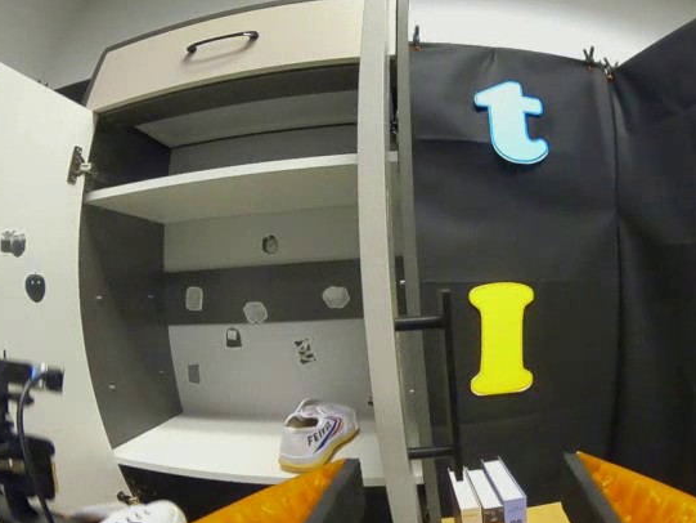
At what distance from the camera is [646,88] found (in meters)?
0.893

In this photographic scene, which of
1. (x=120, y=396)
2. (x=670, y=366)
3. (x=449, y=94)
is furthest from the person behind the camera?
(x=449, y=94)

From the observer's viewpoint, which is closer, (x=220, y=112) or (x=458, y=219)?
(x=220, y=112)

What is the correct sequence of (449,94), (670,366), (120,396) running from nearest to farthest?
(120,396), (670,366), (449,94)

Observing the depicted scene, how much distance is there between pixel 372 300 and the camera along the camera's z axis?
0.745 ft

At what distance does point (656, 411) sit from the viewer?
0.799 m

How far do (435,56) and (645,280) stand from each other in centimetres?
99.1

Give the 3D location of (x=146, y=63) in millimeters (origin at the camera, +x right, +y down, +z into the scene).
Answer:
(-357, -356, 551)

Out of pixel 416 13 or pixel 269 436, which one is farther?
pixel 416 13

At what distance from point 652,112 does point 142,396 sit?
58.03 inches

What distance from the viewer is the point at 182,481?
28.41 inches

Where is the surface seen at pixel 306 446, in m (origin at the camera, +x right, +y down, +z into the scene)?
(-0.070, 0.280, 0.514)

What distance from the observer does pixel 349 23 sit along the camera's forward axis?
530 millimetres

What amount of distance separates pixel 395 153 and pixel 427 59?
2.825 ft

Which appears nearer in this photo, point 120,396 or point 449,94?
point 120,396

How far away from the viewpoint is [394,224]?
0.482 m

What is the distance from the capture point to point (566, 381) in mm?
994

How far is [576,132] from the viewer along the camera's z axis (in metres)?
1.067

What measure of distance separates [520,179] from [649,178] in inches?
14.94

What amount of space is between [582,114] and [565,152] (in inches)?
7.46

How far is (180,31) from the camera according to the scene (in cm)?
55.4

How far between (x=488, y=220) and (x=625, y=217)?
0.436 metres

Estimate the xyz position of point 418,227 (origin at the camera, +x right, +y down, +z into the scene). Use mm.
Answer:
(181, -100, 1053)
